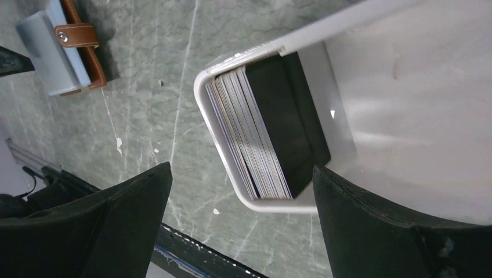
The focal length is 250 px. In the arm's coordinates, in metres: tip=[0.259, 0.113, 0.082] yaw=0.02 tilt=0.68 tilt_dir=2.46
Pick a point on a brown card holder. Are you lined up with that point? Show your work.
Brown card holder: pixel (74, 34)
Where the gripper would land, going straight down: (255, 157)
Error right in the picture ≈ -0.229 m
Error up in the picture ≈ 0.067 m
Picture right, in the arm's axes = (cos(yaw), sin(yaw)) = (cos(0.02), sin(0.02)) = (1.000, 0.020)
Picture up, in the arm's axes = (-sin(yaw), cos(yaw)) = (-0.020, 1.000)
Move = error right × picture right + error up × picture up = -0.229 × (1.000, 0.020) + 0.067 × (-0.020, 1.000) = (-0.230, 0.062) m
Target = tip + move = (0.259, 0.113) + (-0.230, 0.062) = (0.029, 0.175) m
Length of the move = √((-0.230)² + 0.062²) = 0.238 m
Lined up (within 0.02 m)? 0.238 ≥ 0.02, so no
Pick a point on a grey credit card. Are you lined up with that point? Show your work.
Grey credit card: pixel (35, 29)
Where the gripper would land, going straight down: (255, 157)
Error right in the picture ≈ -0.333 m
Error up in the picture ≈ 0.070 m
Picture right, in the arm's axes = (cos(yaw), sin(yaw)) = (cos(0.02), sin(0.02)) = (1.000, 0.020)
Picture up, in the arm's axes = (-sin(yaw), cos(yaw)) = (-0.020, 1.000)
Move = error right × picture right + error up × picture up = -0.333 × (1.000, 0.020) + 0.070 × (-0.020, 1.000) = (-0.334, 0.063) m
Target = tip + move = (0.259, 0.113) + (-0.334, 0.063) = (-0.075, 0.176) m
Length of the move = √((-0.334)² + 0.063²) = 0.340 m
Lined up (within 0.02 m)? 0.340 ≥ 0.02, so no
